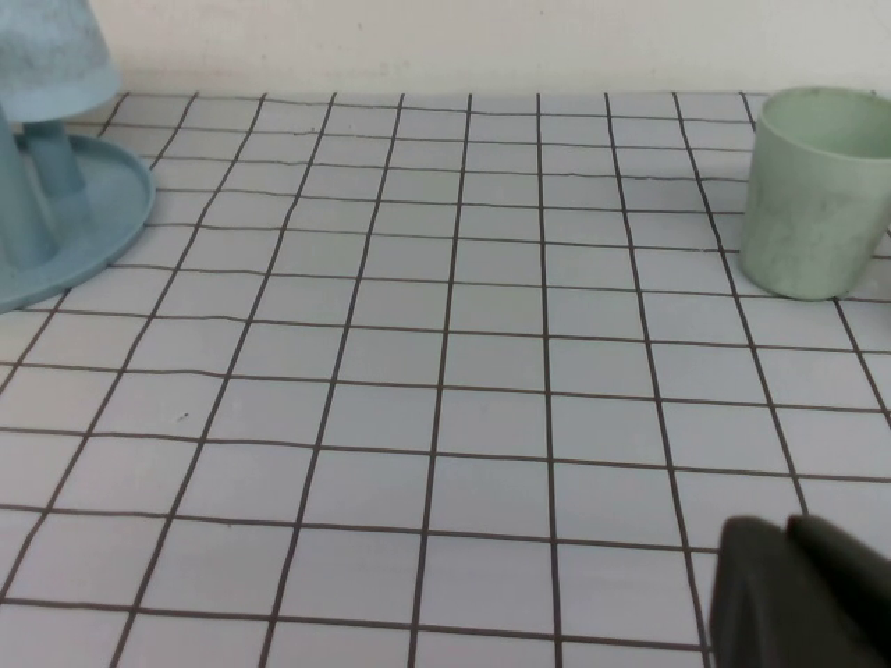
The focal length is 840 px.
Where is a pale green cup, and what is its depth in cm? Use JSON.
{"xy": [815, 189], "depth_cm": 35.1}
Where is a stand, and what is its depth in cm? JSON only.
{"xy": [100, 209], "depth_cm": 42.3}
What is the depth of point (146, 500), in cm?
29.8
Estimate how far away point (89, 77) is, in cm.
38.9
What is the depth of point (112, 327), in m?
0.365
